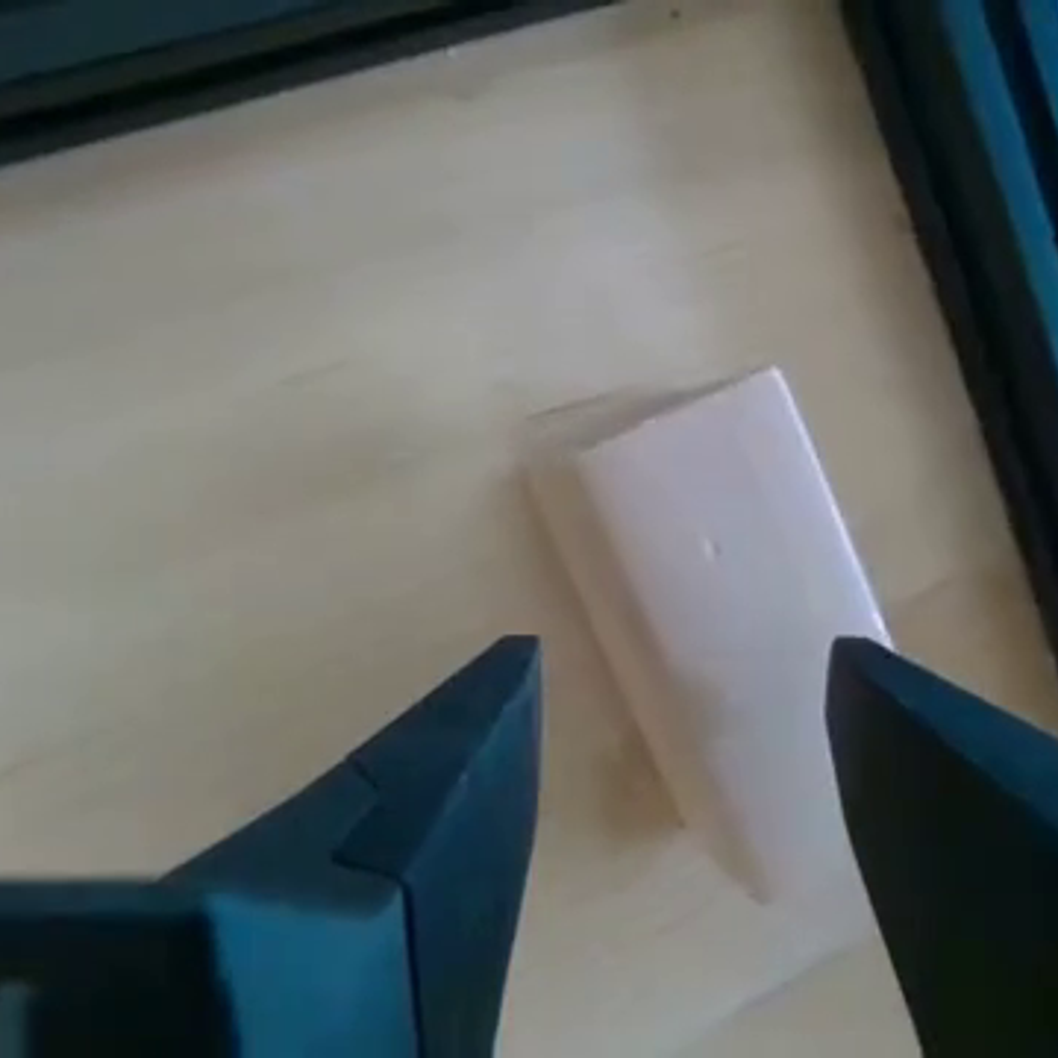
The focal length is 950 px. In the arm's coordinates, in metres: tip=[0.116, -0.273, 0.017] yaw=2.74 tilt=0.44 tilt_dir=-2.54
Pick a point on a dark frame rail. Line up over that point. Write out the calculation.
Dark frame rail: at (1050, 383)
Where the gripper would land: (639, 666)
Error right in the image ~ 0.073 m
Error up in the image ~ 0.044 m
Image right, in the arm's axes = (cos(yaw), sin(yaw)) = (cos(2.74), sin(2.74)) = (-0.920, 0.391)
Image up, in the arm's axes = (-sin(yaw), cos(yaw)) = (-0.391, -0.920)
Move = error right * image right + error up * image up = 0.073 * (-0.920, 0.391) + 0.044 * (-0.391, -0.920) = (-0.084, -0.012) m
Goal = tip + move = (0.116, -0.273) + (-0.084, -0.012) = (0.032, -0.285) m
Distance to move = sqrt((-0.084)**2 + (-0.012)**2) = 0.085 m
Lined up to begin with (within 0.02 m)? 0.085 >= 0.02, so no
